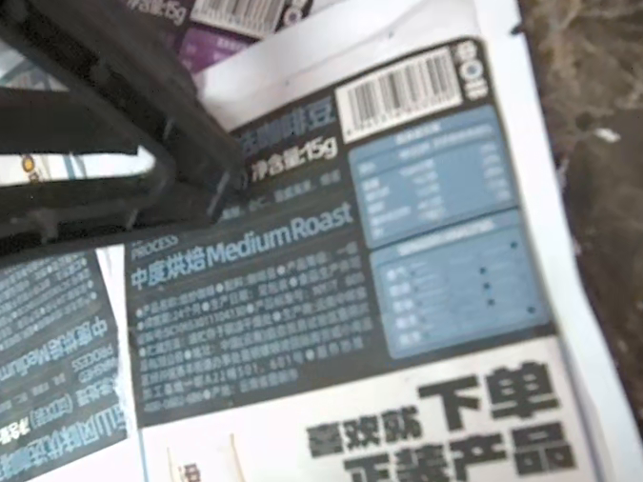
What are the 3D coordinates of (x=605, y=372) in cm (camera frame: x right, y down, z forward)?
(4.6, 2.1, 11.3)

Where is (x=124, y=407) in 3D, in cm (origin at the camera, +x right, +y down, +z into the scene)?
(-4.6, 3.6, 14.0)

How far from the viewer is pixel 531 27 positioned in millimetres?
127

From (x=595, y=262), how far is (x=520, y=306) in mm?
14

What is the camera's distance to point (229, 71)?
14.8cm

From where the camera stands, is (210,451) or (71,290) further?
(71,290)

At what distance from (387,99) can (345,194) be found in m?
0.019

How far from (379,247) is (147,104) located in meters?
0.050

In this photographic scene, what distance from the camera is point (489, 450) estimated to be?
4.47 inches

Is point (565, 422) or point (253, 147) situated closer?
point (565, 422)

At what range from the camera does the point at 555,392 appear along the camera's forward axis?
113 millimetres

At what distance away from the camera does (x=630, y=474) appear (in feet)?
0.357

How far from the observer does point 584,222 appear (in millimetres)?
118

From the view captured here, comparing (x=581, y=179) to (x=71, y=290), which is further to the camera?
(x=71, y=290)

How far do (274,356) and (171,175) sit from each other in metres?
0.042

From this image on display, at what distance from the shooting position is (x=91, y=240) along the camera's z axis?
0.103 metres

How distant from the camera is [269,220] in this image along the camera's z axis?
0.436ft
